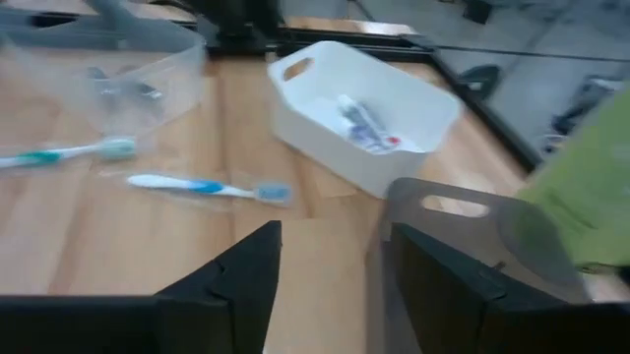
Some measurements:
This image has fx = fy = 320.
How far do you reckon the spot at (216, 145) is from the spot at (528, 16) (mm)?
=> Close to 5147 mm.
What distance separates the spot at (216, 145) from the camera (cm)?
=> 37 cm or so.
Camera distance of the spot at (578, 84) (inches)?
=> Roughly 113 in.
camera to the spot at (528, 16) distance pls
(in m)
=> Estimated at 4.08 m.
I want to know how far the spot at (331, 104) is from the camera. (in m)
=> 0.45 m from the camera.
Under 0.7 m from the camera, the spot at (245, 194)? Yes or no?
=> Yes
